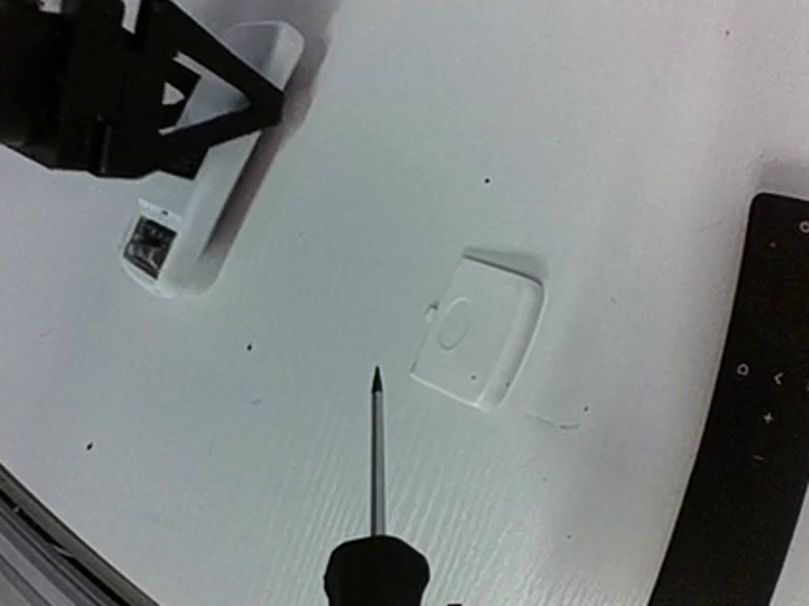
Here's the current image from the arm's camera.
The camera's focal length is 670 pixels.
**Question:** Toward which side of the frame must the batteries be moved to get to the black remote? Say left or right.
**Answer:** right

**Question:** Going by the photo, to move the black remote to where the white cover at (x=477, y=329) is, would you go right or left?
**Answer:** left

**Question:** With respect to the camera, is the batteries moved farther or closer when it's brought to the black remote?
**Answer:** closer

